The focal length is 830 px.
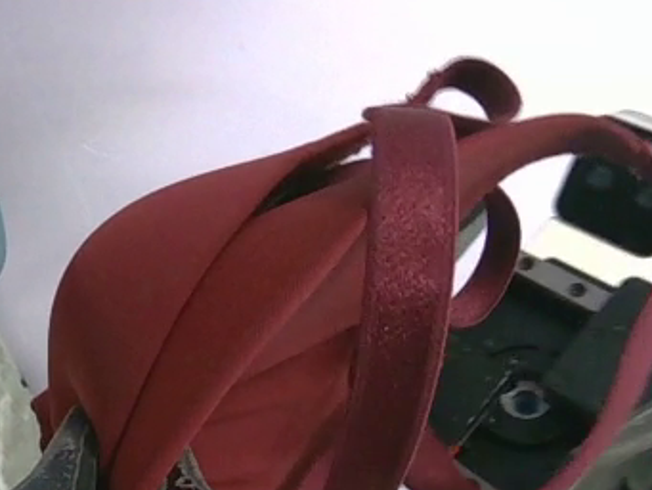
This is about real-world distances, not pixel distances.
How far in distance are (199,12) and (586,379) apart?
48.7cm

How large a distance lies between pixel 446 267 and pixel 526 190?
0.59 meters

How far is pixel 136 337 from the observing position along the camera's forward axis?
11.8 centimetres

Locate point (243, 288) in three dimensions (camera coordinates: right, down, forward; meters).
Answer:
(-0.012, 0.006, 0.119)

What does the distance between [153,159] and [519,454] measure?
19.06 inches

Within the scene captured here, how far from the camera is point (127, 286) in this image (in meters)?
0.12

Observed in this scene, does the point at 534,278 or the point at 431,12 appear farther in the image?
the point at 431,12

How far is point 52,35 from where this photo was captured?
669 millimetres

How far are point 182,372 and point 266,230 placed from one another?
2.6 cm

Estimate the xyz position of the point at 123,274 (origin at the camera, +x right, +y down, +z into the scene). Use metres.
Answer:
(-0.032, 0.005, 0.127)

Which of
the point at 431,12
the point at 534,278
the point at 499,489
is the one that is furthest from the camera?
the point at 431,12

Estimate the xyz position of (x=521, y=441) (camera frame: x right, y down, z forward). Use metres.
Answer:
(0.061, 0.063, 0.273)

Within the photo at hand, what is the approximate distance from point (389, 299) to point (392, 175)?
0.060 ft

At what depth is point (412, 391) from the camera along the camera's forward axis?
0.12 m

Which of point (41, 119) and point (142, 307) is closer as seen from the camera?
point (142, 307)

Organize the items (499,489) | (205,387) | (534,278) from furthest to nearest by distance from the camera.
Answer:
(534,278)
(499,489)
(205,387)

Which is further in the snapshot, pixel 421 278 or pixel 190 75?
pixel 190 75

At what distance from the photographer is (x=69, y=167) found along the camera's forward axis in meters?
0.69

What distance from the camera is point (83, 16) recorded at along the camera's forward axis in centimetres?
66.7

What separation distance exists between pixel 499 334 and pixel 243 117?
42.2cm

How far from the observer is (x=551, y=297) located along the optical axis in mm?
305

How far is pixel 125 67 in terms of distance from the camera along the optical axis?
2.216 feet

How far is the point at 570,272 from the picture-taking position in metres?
0.32
